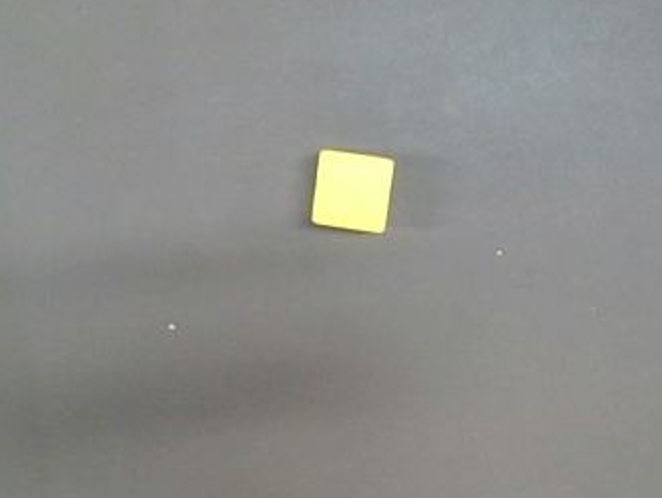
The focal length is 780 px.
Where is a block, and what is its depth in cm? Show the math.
Pixel: (352, 183)
Endpoints: (314, 186), (390, 196)
Apparent size = sqrt((390 - 314)^2 + (196 - 186)^2) = 77 px
Real size: about 5.0 cm
Depth = focal length * real size / apparent size = 780 * 5.0 / 77 = 50.6 cm
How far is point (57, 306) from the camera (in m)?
0.568
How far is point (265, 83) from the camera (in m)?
0.542
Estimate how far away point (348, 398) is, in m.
0.582
